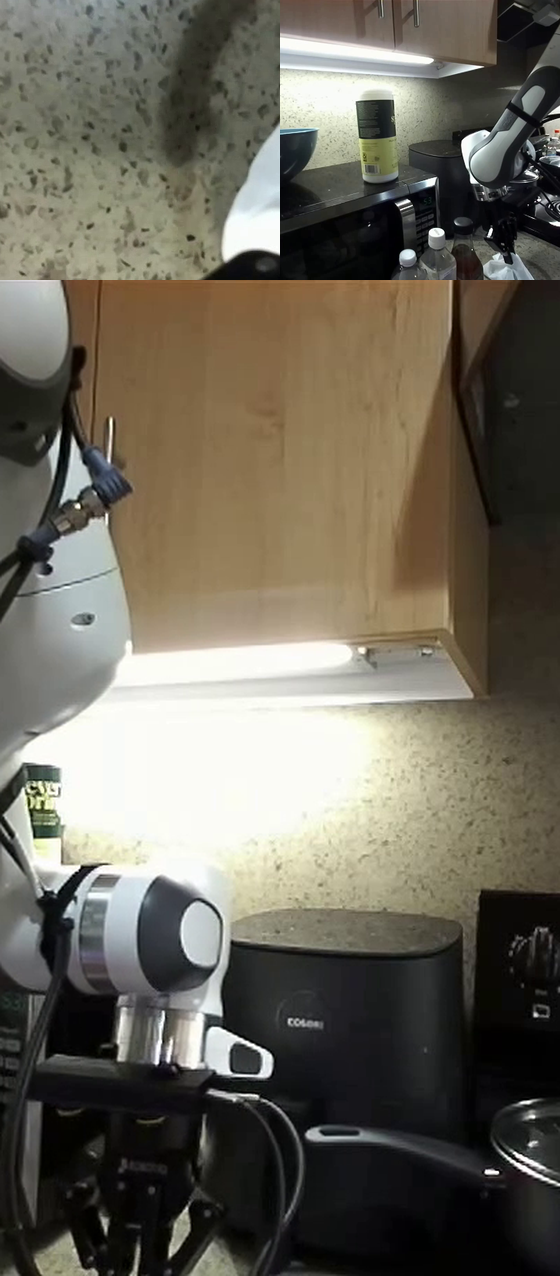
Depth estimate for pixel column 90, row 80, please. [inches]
8.2
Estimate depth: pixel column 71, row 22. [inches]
8.3
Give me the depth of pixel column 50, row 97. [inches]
8.4
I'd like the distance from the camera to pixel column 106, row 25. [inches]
8.2
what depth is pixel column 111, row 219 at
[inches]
8.2
